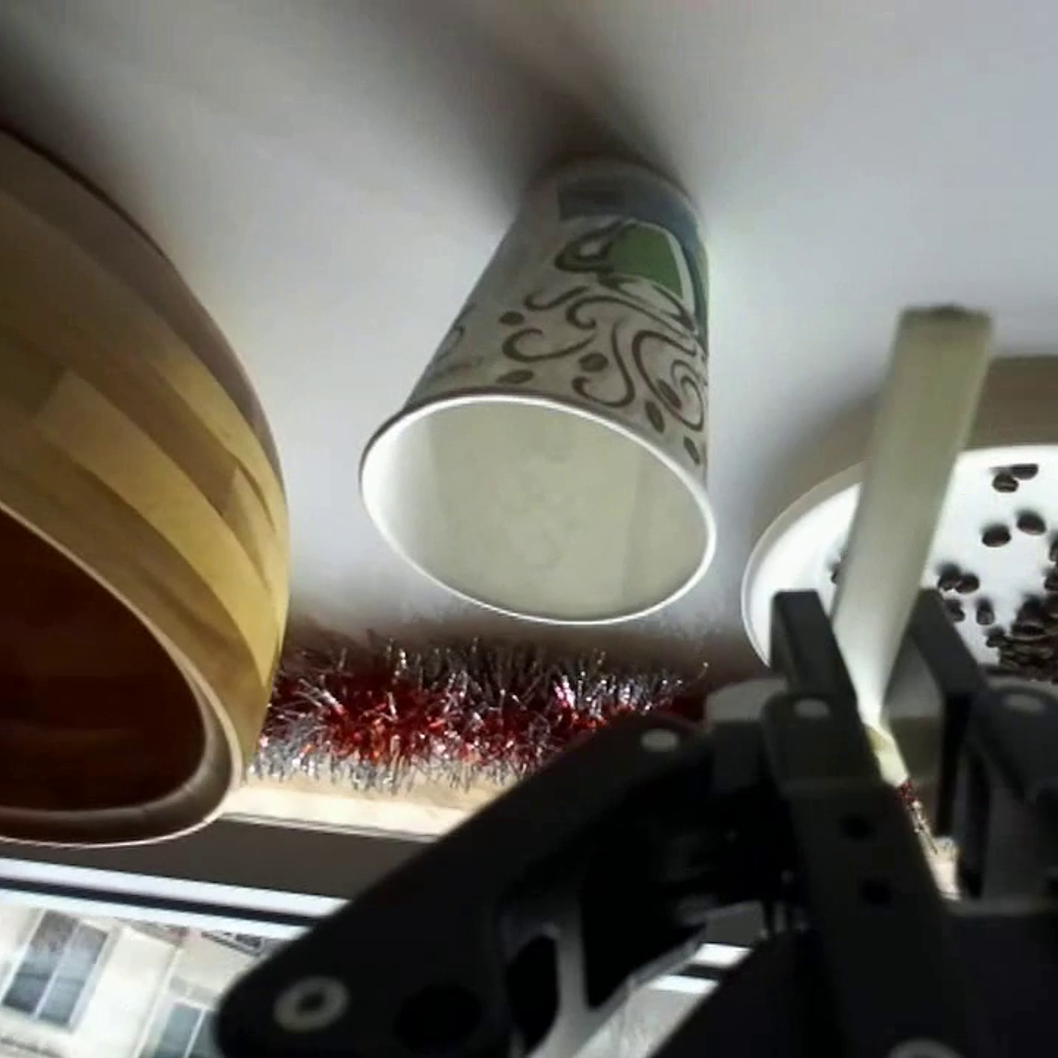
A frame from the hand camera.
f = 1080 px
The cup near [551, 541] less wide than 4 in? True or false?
true
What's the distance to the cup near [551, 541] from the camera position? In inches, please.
The depth is 11.5 in.
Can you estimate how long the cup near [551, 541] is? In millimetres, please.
About 116 mm.
